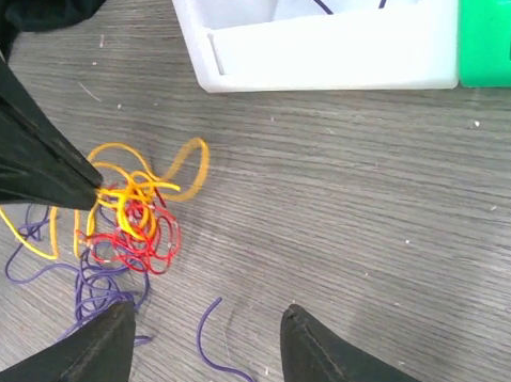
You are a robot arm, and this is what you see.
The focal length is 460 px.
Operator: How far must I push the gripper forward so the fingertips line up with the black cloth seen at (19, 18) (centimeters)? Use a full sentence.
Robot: The black cloth seen at (19, 18) lies ahead of the gripper tips, along the gripper axis, by 32.9 centimeters.
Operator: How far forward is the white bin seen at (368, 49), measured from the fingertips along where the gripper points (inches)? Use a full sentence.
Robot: The approach-axis offset between the TCP and the white bin seen at (368, 49) is 3.5 inches.
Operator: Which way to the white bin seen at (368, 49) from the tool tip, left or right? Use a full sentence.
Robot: Relative to the gripper, the white bin seen at (368, 49) is on the right.
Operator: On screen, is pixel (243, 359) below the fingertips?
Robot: Yes.
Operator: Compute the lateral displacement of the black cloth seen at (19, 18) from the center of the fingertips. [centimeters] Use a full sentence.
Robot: Measured left/right from the fingertips, the black cloth seen at (19, 18) sits 16.2 centimeters to the left.
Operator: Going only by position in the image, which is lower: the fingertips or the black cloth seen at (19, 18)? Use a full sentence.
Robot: The fingertips are lower in the image.
